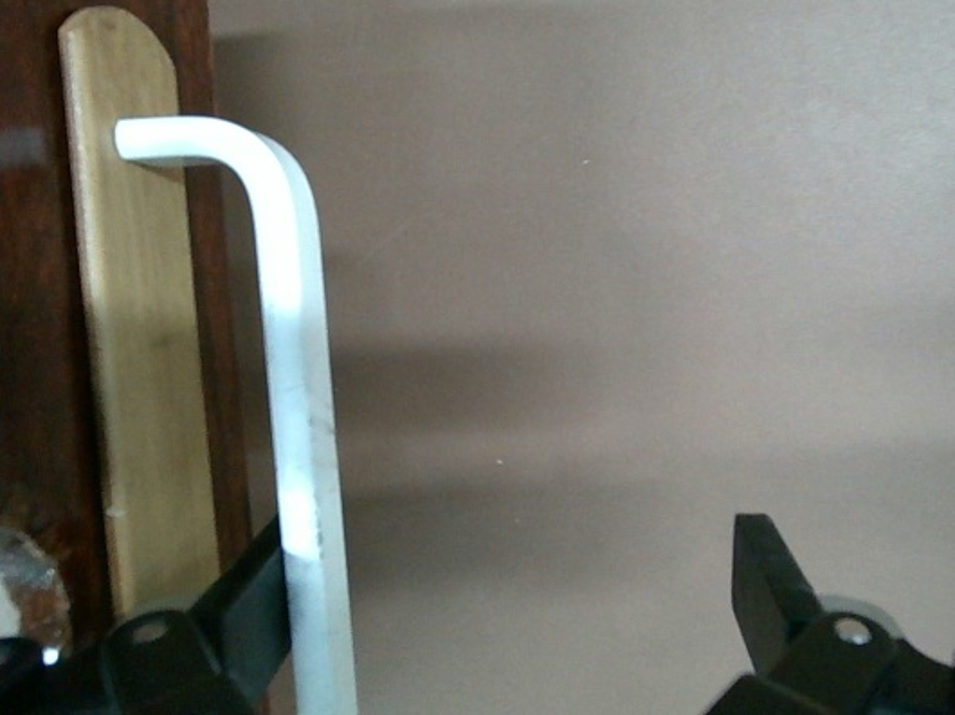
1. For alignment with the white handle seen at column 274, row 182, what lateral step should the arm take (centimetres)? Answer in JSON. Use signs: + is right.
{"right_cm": -4.2}
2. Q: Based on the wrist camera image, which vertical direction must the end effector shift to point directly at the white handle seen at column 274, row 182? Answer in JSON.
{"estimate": "up"}
